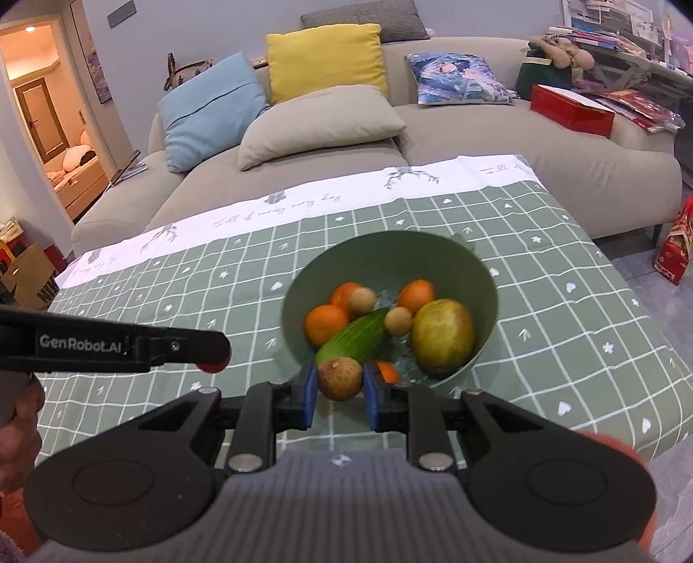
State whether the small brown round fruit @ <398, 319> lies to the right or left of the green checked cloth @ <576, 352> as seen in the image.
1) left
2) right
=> 1
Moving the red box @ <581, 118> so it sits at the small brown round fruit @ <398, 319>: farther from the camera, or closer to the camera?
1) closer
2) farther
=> 1
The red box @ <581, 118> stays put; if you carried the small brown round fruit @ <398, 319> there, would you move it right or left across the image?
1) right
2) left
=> 1
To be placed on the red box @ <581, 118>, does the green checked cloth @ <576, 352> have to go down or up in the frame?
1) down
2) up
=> 2
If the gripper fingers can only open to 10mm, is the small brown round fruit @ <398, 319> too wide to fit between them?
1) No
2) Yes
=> 2
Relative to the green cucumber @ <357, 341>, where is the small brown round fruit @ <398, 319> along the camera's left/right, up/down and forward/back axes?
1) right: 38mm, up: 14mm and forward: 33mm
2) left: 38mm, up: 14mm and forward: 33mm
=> 1
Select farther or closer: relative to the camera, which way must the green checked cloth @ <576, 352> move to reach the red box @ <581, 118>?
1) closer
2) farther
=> 2
